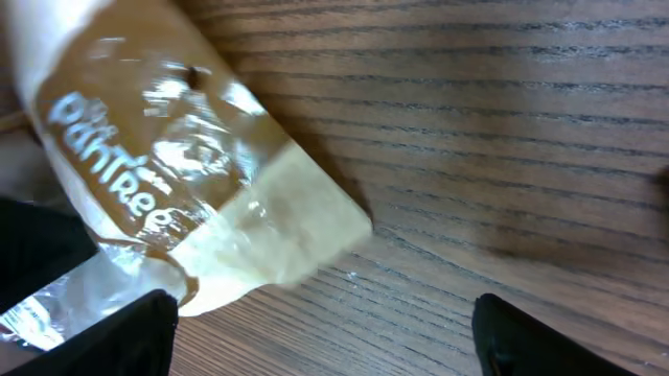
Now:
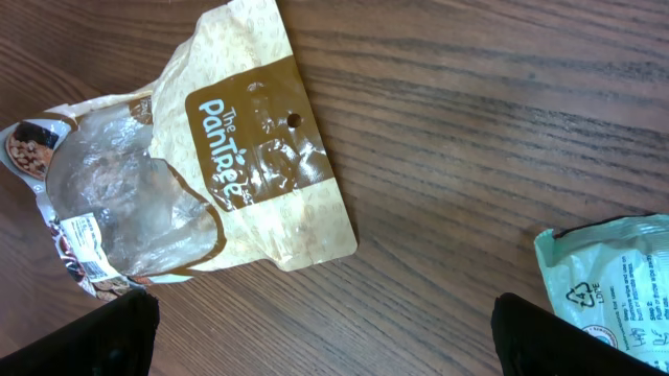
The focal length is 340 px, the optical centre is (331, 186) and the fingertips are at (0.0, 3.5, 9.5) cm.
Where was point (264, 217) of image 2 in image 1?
[224, 236]
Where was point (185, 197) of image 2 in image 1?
[110, 250]
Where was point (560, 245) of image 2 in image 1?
out of view
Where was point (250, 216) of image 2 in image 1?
[204, 242]
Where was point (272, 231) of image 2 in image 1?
[244, 248]
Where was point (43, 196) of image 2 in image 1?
out of view
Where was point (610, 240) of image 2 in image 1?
out of view
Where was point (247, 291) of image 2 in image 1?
[241, 332]
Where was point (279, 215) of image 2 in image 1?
[242, 226]
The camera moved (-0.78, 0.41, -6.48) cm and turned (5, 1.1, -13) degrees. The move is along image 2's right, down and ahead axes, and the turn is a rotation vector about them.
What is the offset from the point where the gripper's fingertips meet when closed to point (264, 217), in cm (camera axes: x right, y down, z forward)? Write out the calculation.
Same point in image 1: (224, 236)
Lens distortion: small
With the camera's turn undone = (224, 236) rotated by (-5, -1.1, 13) degrees = (203, 240)
Parallax in x = 203 - 264 = -61 px
Pixels from centre = 203 - 331 = -128 px
Depth = (focal length · move right - pixels from centre · move ahead) / parallax = (340 · (-0.78) - (-128) · (-6.48)) / (-61) = (-265.2 - 829.44) / (-61) = -1094.64 / (-61) = 17.9 cm
Right of the camera = (x - centre x) · depth / focal length = (264 - 331) · 17.9 / 340 = -3.5 cm
Down from the camera = (y - centre y) · depth / focal length = (217 - 186) · 17.9 / 340 = 1.6 cm
Offset = (right, down, depth) - fingertips = (-3.5, 1.6, 17.9) - (0.0, 3.5, 9.5) = (-3.5, -1.9, 8.4) cm
Would closing now pinch that exact spot? no
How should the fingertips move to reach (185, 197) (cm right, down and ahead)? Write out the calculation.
Same point in image 1: (110, 250)
Lens distortion: small
With the camera's turn undone = (110, 250) rotated by (-5, -1.1, 13) degrees = (85, 228)
Parallax in x = 85 - 185 = -100 px
Pixels from centre = 85 - 331 = -246 px
Depth = (focal length · move right - pixels from centre · move ahead) / parallax = (340 · (-0.78) - (-246) · (-6.48)) / (-100) = (-265.2 - 1594.08) / (-100) = -1859.28 / (-100) = 18.6 cm
Right of the camera = (x - centre x) · depth / focal length = (185 - 331) · 18.6 / 340 = -8.0 cm
Down from the camera = (y - centre y) · depth / focal length = (197 - 186) · 18.6 / 340 = 0.6 cm
Offset = (right, down, depth) - fingertips = (-8.0, 0.6, 18.6) - (0.0, 3.5, 9.5) = (-8.0, -2.9, 9.1) cm
Would closing now pinch that exact spot? no
